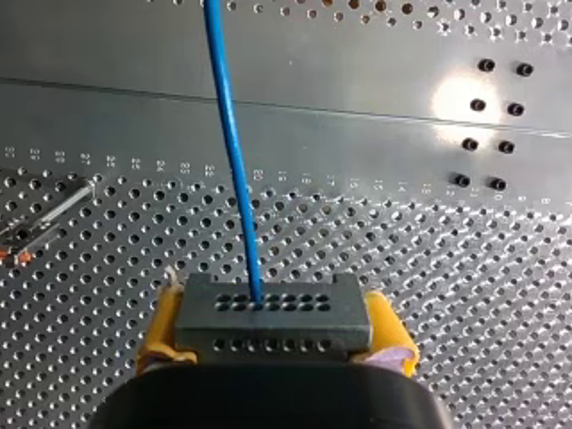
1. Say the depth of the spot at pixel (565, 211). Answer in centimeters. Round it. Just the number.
46
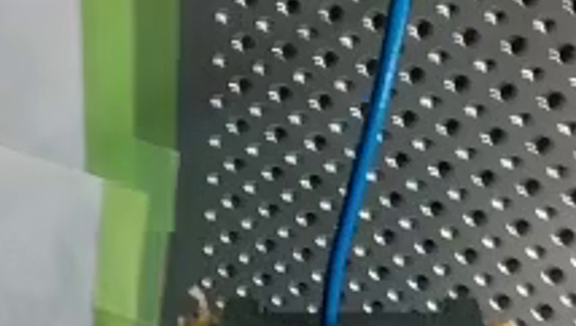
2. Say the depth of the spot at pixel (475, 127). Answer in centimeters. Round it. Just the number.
35
